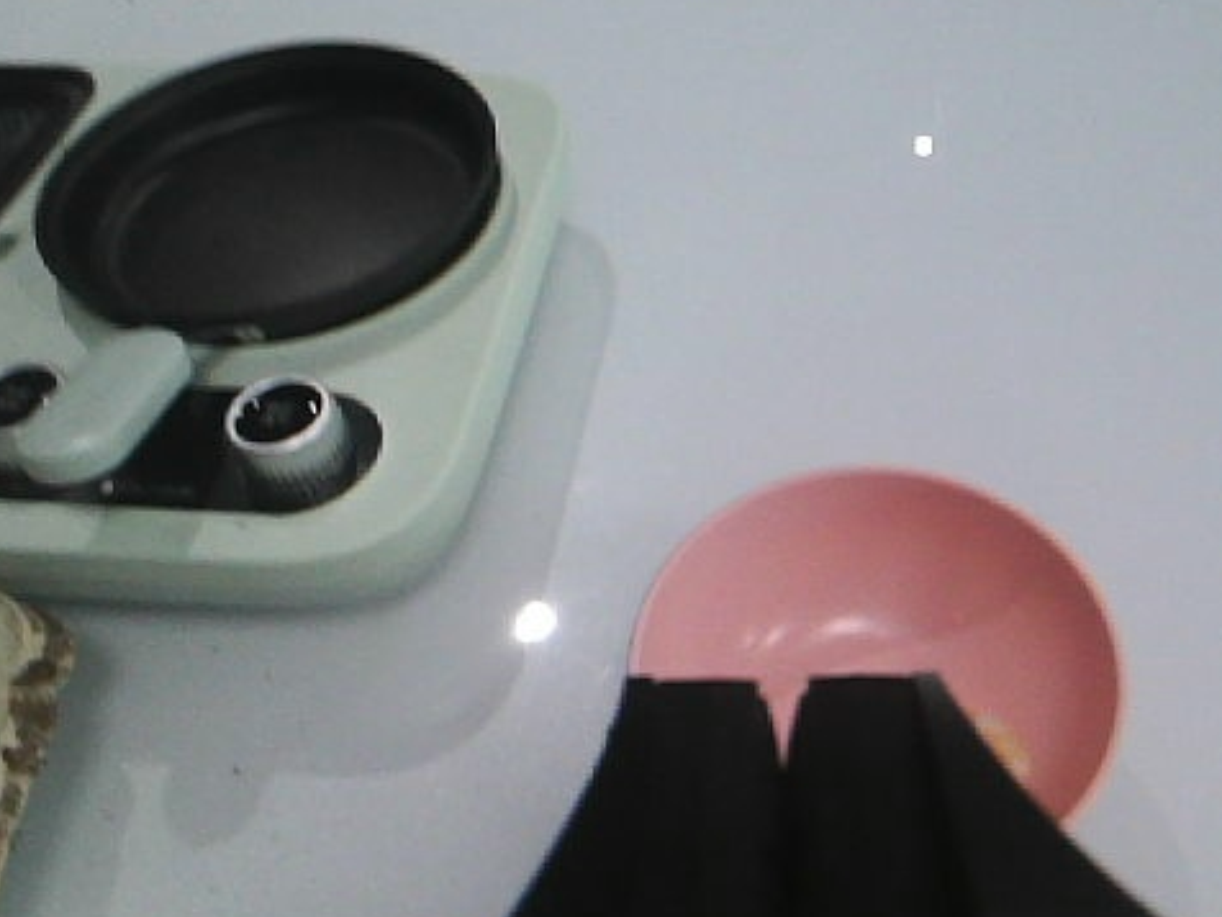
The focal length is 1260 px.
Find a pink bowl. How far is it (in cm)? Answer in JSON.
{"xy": [856, 568], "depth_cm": 39.8}
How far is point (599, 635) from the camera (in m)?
0.423
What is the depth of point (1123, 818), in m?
0.375
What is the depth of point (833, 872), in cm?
8.9
